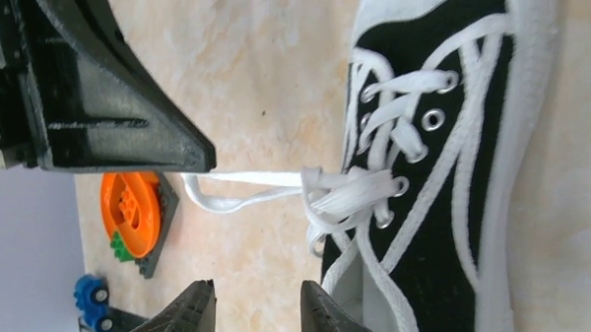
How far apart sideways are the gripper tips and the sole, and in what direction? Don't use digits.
one hundred nine millimetres to the right
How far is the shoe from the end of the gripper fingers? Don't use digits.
one hundred twenty millimetres
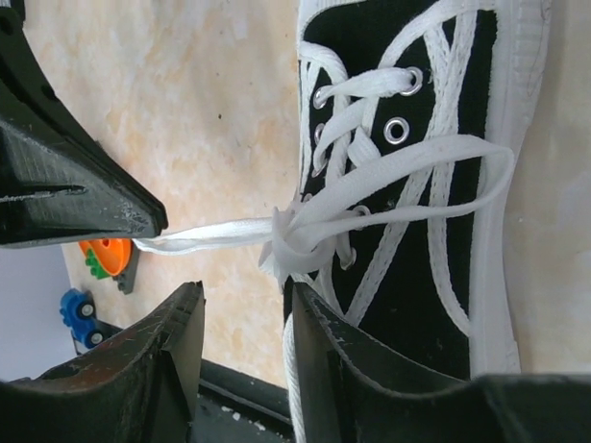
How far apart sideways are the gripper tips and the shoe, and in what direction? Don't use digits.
fifty-four millimetres to the right
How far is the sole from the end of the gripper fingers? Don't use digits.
eighty-six millimetres
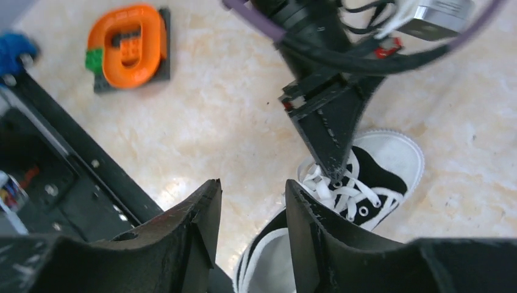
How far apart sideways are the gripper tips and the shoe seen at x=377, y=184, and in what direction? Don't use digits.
one hundred twenty-three millimetres to the right
